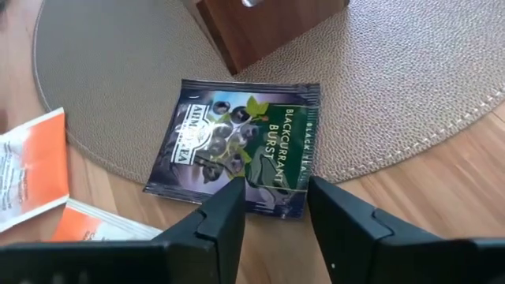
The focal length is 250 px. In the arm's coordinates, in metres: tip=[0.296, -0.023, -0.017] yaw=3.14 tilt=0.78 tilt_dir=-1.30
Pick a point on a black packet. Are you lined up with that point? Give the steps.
Black packet: pixel (236, 146)
Spot straight below the gripper: (282, 185)
Gap right in the picture ≈ -0.020 m
Gap up in the picture ≈ 0.019 m
Picture right, in the arm's axes = (cos(yaw), sin(yaw)) = (cos(3.14), sin(3.14)) = (-1.000, 0.002)
Picture up, in the arm's axes = (-sin(yaw), cos(yaw)) = (-0.002, -1.000)
Move = gap right × picture right + gap up × picture up = -0.020 × (-1.000, 0.002) + 0.019 × (-0.002, -1.000) = (0.020, -0.019) m
Target = tip + move = (0.296, -0.023) + (0.020, -0.019) = (0.316, -0.042) m
Distance to move = √(0.020² + (-0.019)²) = 0.028 m
Lined up (within 0.02 m)? 0.028 ≥ 0.02, so no
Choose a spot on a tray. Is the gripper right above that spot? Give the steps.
Tray: pixel (260, 23)
Spot straight below the gripper: (282, 185)
Gap right in the picture ≈ -0.003 m
Gap up in the picture ≈ 0.074 m
Picture right, in the arm's axes = (cos(yaw), sin(yaw)) = (cos(3.14), sin(3.14)) = (-1.000, 0.002)
Picture up, in the arm's axes = (-sin(yaw), cos(yaw)) = (-0.002, -1.000)
Move = gap right × picture right + gap up × picture up = -0.003 × (-1.000, 0.002) + 0.074 × (-0.002, -1.000) = (0.003, -0.074) m
Target = tip + move = (0.296, -0.023) + (0.003, -0.074) = (0.299, -0.097) m
Distance to move = √(0.003² + (-0.074)²) = 0.074 m
Lined up (within 0.02 m)? 0.074 ≥ 0.02, so no
